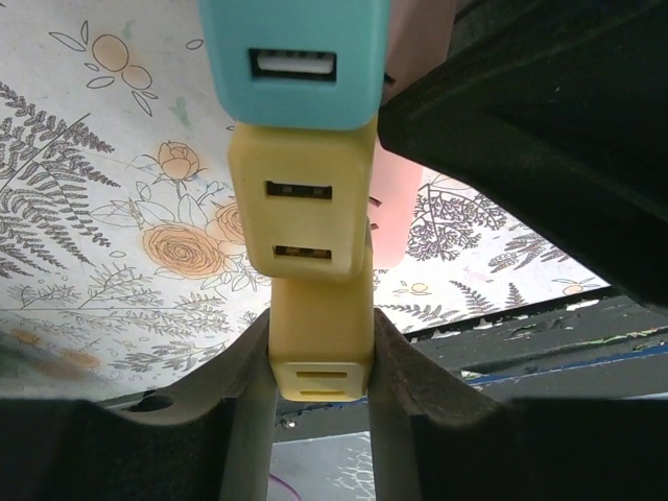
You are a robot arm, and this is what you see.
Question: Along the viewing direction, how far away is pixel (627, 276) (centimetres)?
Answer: 8.7 cm

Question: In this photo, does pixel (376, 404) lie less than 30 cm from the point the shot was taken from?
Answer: Yes

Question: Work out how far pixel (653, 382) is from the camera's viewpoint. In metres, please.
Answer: 0.272 m

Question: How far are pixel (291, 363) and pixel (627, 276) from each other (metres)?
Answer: 0.074 m

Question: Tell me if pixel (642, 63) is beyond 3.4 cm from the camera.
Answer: Yes

